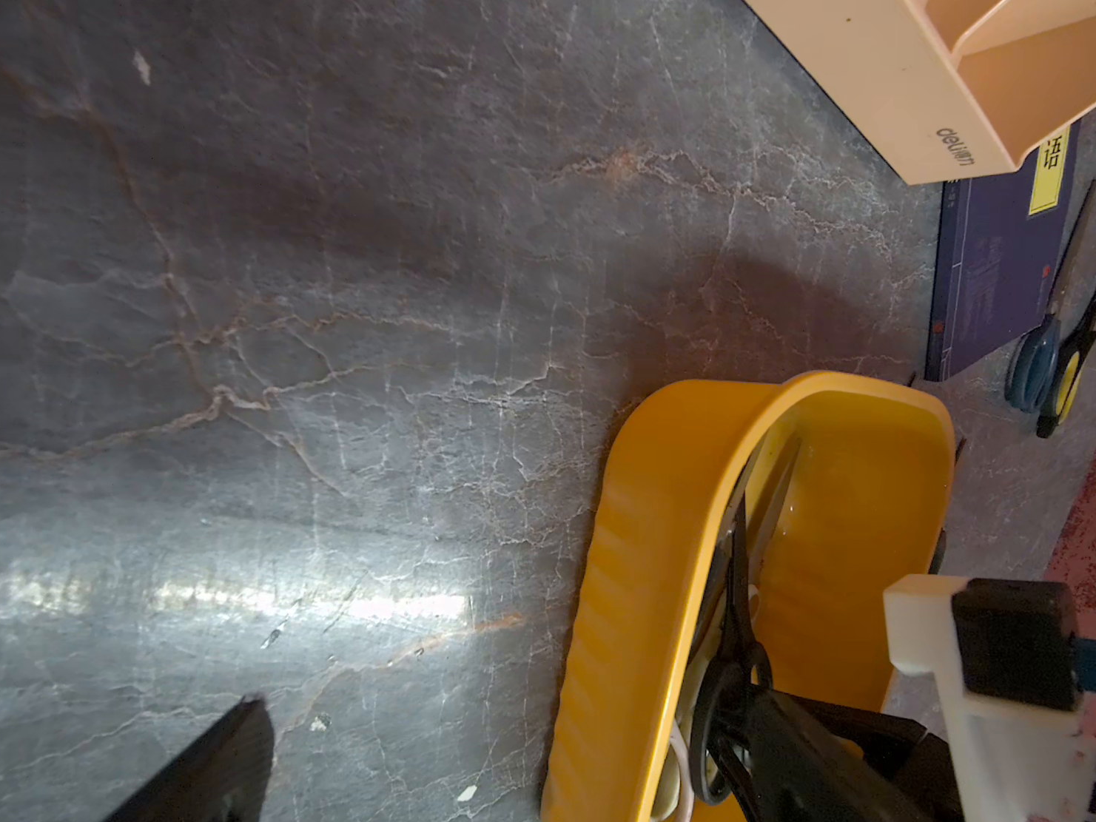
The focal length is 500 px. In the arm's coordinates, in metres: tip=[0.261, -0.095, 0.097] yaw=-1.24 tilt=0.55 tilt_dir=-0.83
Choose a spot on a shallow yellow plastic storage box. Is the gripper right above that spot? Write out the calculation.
Shallow yellow plastic storage box: pixel (868, 494)
Going straight down, the gripper lands at: (385, 538)
Offset right in the picture ≈ 0.228 m
Offset up in the picture ≈ -0.014 m (measured in the arm's xy plane; from this camera angle, the point appears above the landing spot)
Picture right, in the arm's axes = (cos(yaw), sin(yaw)) = (cos(-1.24), sin(-1.24)) = (0.325, -0.946)
Picture up, in the arm's axes = (-sin(yaw), cos(yaw)) = (0.946, 0.325)
Move = offset right * picture right + offset up * picture up = 0.228 * (0.325, -0.946) + (-0.014) * (0.946, 0.325) = (0.061, -0.220) m
Goal = tip + move = (0.261, -0.095) + (0.061, -0.220) = (0.322, -0.315) m
Length of the move = sqrt(0.061^2 + (-0.220)^2) = 0.228 m
Lined up (within 0.02 m)? 0.228 >= 0.02, so no
